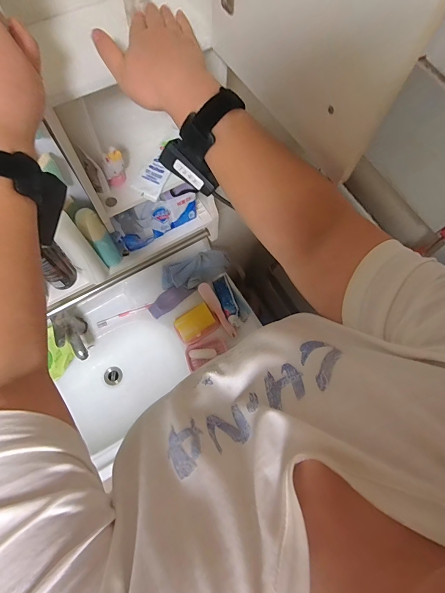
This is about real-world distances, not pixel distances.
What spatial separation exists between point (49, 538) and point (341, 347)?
21.6cm

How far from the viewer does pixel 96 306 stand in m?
1.01

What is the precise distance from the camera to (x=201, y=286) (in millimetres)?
1001

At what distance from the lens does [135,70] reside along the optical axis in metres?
0.31

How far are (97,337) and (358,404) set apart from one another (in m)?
0.94

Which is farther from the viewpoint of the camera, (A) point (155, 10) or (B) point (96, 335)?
(B) point (96, 335)

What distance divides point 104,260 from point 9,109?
43.4cm

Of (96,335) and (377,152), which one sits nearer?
(377,152)

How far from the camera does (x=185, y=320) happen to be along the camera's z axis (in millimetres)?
992

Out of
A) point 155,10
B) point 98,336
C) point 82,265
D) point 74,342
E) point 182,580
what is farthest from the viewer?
point 98,336

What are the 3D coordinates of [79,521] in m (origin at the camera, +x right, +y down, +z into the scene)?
(-0.078, 0.123, 0.176)

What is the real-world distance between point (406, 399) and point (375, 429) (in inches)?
0.97

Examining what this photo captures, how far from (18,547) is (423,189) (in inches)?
28.40

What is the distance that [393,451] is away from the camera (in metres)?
0.17

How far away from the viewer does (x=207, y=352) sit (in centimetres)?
97.7

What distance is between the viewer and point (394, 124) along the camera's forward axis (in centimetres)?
58.0

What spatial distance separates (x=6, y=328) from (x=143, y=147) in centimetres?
46.1

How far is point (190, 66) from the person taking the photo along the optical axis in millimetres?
309

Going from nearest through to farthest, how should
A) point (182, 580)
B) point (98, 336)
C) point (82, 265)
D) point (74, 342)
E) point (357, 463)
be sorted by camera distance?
point (182, 580)
point (357, 463)
point (82, 265)
point (74, 342)
point (98, 336)

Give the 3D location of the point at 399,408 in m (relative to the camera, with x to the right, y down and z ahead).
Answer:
(0.100, 0.063, 0.182)

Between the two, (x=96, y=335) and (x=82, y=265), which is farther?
(x=96, y=335)

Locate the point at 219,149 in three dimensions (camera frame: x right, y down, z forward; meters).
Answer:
(-0.003, -0.138, 0.302)

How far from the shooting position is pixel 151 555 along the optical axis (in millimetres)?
165
